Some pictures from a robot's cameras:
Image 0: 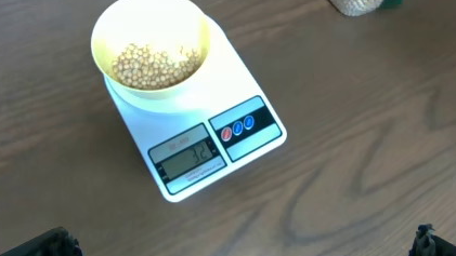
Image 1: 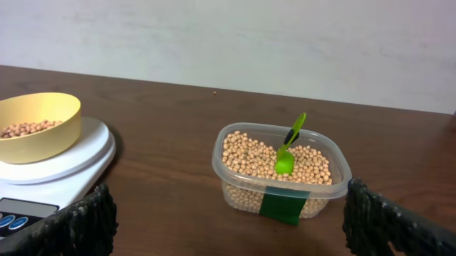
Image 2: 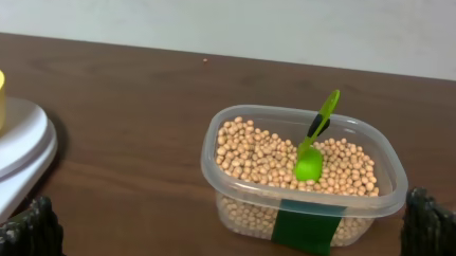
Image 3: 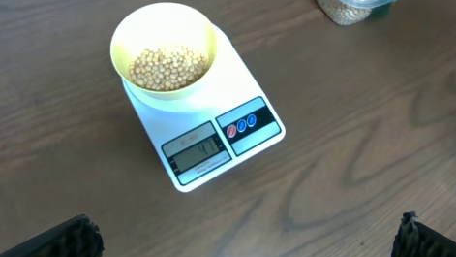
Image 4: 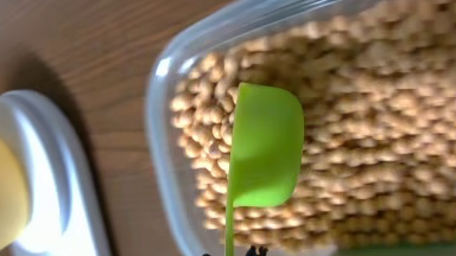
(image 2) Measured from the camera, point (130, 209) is 311 mm away.
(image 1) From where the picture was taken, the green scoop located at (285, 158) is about 295 mm away.
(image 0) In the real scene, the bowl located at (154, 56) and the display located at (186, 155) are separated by 115 mm, point to point.
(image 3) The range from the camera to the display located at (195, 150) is 375 mm.
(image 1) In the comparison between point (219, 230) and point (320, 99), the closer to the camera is point (219, 230).
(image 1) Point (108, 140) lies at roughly 335 mm from the camera.
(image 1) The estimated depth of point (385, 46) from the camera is 523 mm.
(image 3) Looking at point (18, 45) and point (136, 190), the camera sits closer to point (136, 190).
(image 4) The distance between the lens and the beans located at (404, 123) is 135 mm.
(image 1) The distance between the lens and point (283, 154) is 304 mm.
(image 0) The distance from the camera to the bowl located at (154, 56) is 392 mm.
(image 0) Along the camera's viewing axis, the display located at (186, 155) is 376 mm out.
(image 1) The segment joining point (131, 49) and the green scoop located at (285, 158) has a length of 477 mm.
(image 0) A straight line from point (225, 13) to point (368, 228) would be 323 mm long.
